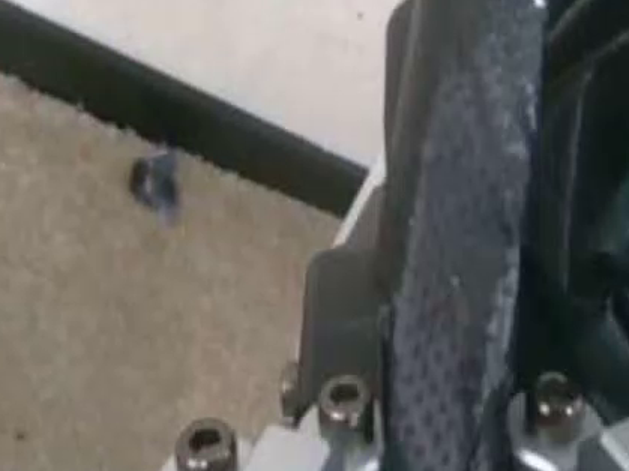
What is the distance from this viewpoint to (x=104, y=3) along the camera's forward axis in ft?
1.71

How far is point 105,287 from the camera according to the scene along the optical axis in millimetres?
542

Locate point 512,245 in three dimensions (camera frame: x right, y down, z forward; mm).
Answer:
(27, 1, 100)

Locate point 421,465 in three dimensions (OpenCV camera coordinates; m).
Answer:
(0.014, 0.023, 0.098)

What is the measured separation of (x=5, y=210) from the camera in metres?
0.53

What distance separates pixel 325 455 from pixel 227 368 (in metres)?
0.48

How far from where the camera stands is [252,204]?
0.62m

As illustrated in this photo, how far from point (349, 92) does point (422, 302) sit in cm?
47.3

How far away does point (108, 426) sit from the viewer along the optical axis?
0.51 meters

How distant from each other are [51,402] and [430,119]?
0.45 metres

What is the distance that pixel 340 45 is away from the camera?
0.53m

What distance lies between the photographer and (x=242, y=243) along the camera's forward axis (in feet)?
1.99

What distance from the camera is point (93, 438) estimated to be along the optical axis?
19.82 inches

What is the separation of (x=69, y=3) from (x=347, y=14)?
197 millimetres

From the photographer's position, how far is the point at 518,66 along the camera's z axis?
0.339 feet

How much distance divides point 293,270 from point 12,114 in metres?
0.23

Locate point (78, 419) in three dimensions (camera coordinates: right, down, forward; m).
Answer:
(-0.156, 0.091, 0.503)

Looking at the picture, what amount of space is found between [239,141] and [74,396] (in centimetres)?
19.6
